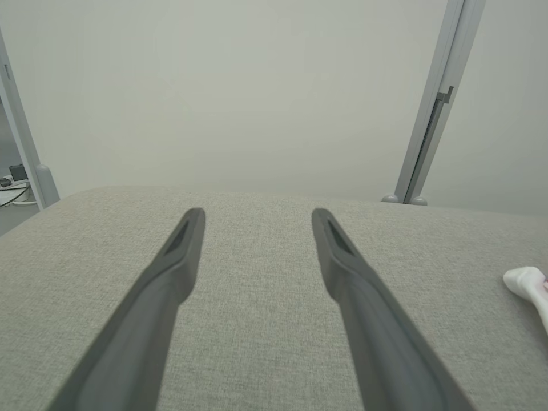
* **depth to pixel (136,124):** 26.5 inches
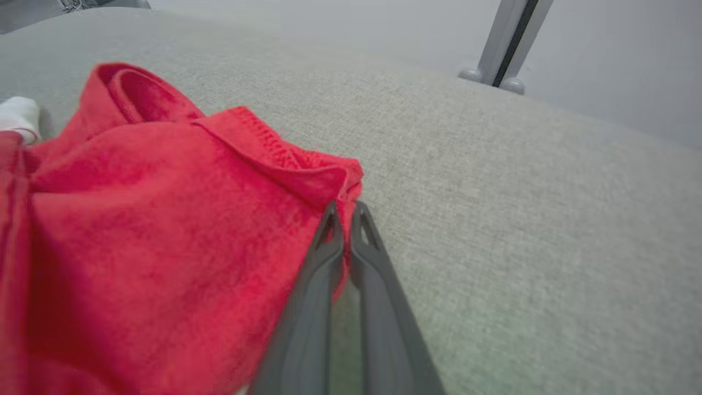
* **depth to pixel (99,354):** 2.6 inches
